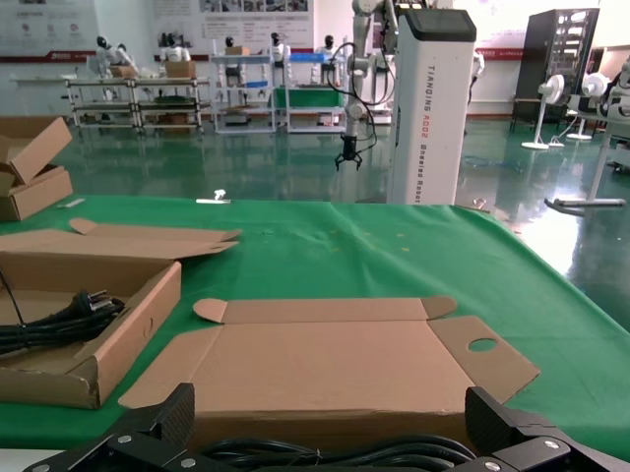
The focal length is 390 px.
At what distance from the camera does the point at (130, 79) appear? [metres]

4.03

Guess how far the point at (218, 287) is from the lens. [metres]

0.51

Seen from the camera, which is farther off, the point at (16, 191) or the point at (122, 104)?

point at (122, 104)

